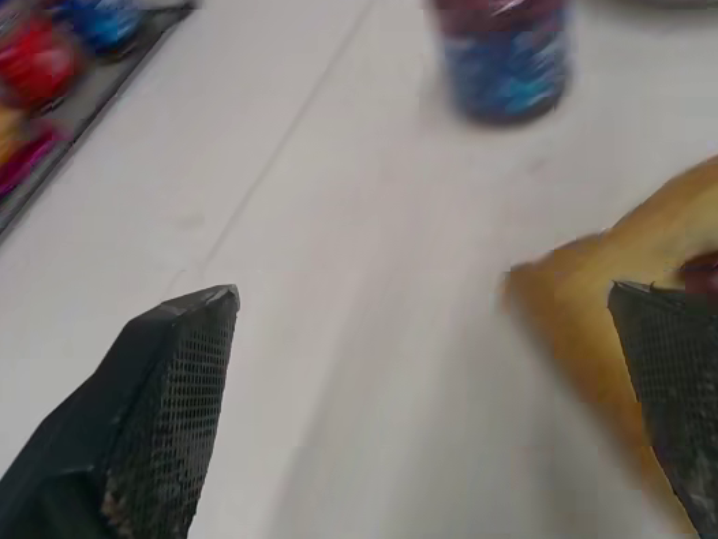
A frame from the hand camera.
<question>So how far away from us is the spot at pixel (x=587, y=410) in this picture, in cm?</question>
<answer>17.3 cm.</answer>
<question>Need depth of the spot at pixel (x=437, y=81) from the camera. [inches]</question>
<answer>11.1 in.</answer>
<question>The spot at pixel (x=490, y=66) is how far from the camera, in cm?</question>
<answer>22.1 cm.</answer>
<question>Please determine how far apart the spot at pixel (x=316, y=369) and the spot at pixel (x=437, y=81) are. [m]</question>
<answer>0.166 m.</answer>
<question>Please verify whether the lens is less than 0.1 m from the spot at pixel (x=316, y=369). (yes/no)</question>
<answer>No.</answer>
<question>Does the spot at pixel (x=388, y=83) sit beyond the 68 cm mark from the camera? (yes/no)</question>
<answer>No.</answer>
